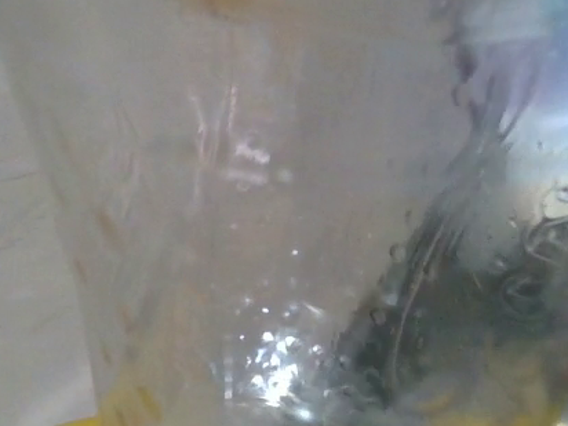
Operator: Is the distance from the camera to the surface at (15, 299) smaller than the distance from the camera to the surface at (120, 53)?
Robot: Yes.
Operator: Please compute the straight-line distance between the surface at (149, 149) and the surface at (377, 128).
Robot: 10.6 centimetres.
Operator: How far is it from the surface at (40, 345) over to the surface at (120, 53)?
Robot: 13.3 centimetres.
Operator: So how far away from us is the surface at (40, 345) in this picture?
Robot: 21.3 centimetres.
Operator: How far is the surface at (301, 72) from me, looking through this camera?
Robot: 25.3 centimetres.
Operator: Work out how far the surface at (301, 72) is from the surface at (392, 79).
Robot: 4.6 centimetres.
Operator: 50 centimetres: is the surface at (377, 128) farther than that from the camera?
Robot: No.
